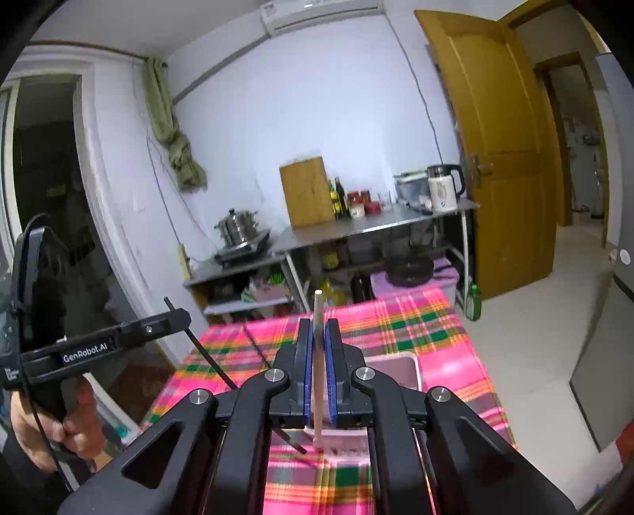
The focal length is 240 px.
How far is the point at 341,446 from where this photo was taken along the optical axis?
0.26 metres

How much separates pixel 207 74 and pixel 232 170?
85.5 centimetres

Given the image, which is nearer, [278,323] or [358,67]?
[278,323]

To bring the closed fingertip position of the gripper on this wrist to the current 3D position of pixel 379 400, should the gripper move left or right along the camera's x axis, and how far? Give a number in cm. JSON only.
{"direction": "right", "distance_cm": 1.9}

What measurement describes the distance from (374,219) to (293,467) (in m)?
1.28

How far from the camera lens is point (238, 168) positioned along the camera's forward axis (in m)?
1.62

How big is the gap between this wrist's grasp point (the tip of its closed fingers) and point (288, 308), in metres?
1.55

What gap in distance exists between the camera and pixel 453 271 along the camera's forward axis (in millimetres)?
1308

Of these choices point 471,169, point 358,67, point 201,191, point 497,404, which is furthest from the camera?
point 201,191

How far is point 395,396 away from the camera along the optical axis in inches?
2.60

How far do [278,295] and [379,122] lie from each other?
130.9 cm

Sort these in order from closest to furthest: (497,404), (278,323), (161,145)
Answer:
(497,404) → (278,323) → (161,145)

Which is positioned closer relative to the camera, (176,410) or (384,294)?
(176,410)

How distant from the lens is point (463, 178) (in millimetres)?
1055

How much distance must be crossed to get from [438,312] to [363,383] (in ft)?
1.79

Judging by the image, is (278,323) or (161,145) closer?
(278,323)

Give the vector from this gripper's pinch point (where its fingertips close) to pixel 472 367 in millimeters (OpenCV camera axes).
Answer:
(289, 149, 224)

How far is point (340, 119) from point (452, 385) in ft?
5.27

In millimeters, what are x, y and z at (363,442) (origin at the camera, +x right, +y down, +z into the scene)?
(60, 225, 247)

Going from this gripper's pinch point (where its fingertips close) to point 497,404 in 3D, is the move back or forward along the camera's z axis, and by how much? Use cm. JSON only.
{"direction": "forward", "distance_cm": 13.2}

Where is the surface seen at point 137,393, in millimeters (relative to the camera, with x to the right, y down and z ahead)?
(-1558, 1108, 1483)

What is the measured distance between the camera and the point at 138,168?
3.754 feet

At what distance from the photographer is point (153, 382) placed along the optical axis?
1.58 metres

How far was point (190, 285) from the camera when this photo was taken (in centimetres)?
149.7

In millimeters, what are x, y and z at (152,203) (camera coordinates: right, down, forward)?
(-1044, -404, 1267)

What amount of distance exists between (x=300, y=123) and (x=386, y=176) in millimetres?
688

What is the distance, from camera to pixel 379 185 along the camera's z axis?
1.55 metres
